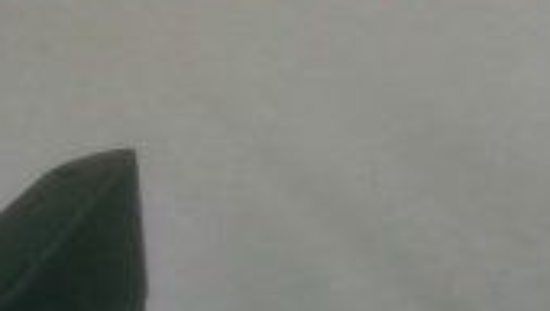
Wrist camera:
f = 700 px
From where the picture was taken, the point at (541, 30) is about 18.4 centimeters away.
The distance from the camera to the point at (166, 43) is 19.3 centimeters.
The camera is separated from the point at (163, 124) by 17.5 centimeters.
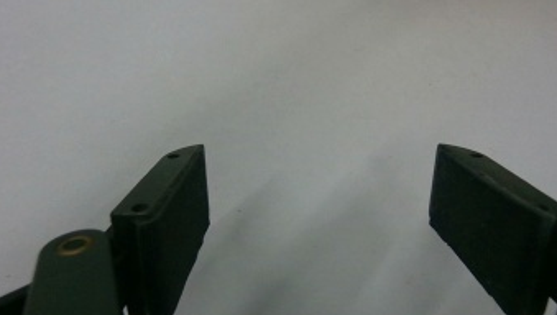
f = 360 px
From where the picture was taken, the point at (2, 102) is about 14.7 centimeters away.
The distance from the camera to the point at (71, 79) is 15.2 centimeters.
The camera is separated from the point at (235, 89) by 14.9 centimeters.
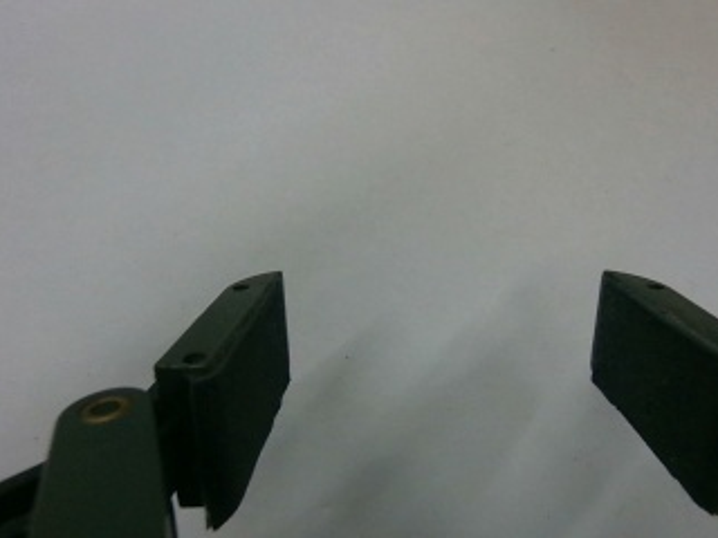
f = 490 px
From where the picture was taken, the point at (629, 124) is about 16.1 centimeters away.
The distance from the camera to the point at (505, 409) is 11.8 centimeters.
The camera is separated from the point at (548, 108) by 16.7 centimeters.
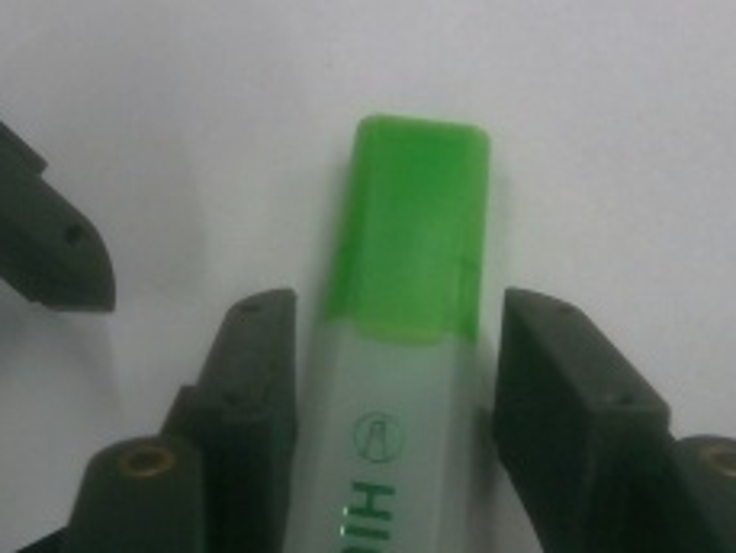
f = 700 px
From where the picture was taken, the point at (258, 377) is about 7.6 centimeters away.
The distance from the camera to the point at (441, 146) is 10.4 centimeters.
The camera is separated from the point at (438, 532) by 8.0 centimeters.
